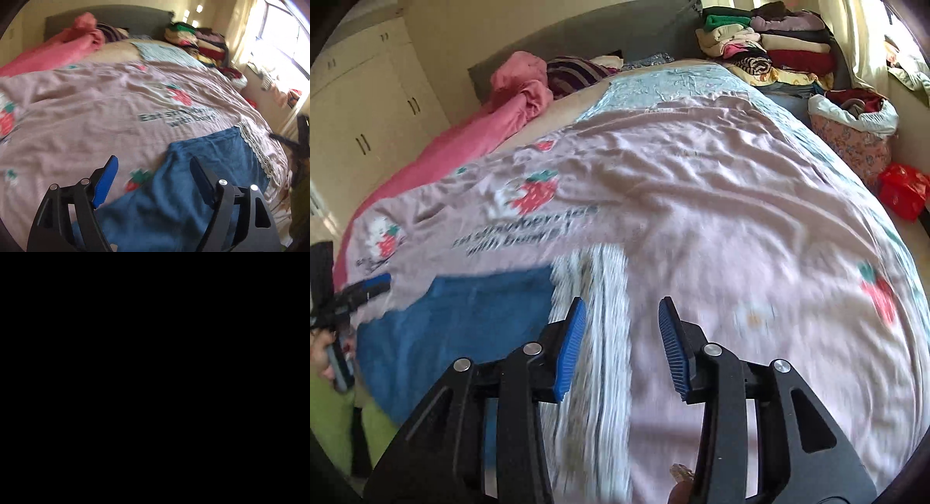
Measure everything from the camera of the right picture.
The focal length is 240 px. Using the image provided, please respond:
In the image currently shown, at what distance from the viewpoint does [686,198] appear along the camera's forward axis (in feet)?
0.82

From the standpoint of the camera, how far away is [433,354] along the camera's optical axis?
19.6 cm

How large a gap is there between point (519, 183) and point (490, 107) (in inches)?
45.06

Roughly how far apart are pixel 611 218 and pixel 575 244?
5.1 cm

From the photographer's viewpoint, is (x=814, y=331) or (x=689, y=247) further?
(x=689, y=247)

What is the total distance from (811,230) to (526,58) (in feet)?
4.91

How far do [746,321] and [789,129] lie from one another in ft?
1.37

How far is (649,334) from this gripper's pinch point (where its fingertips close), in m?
0.05

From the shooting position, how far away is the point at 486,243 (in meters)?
0.32

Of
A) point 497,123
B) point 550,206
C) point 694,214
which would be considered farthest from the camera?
point 497,123

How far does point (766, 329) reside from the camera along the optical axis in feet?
0.47

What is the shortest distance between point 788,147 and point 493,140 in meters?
0.94

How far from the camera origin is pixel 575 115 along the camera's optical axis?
728 millimetres

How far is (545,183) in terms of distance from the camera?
0.38 meters

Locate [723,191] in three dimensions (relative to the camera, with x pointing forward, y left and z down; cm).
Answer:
(24.0, -11.5, -6.2)

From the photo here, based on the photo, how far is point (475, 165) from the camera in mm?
590

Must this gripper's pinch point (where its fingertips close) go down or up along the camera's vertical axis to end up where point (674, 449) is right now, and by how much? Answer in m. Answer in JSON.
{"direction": "down", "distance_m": 0.095}

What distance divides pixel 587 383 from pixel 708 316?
0.10 m

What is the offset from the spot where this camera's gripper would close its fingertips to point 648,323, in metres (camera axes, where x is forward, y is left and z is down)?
(0.044, -0.021, 0.020)

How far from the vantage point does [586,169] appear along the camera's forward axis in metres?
0.37

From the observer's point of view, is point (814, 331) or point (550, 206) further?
point (550, 206)

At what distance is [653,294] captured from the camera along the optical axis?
0.19m

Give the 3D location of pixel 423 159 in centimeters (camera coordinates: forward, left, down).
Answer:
(70.7, 83.4, -37.5)

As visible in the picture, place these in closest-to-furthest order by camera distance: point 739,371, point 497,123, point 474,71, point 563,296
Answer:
1. point 739,371
2. point 563,296
3. point 497,123
4. point 474,71

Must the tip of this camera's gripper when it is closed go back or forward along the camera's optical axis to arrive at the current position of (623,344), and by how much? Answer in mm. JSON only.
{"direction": "forward", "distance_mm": 39}

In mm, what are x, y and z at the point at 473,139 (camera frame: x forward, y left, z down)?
(719, 558, -415)

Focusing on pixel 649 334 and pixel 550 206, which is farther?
pixel 550 206
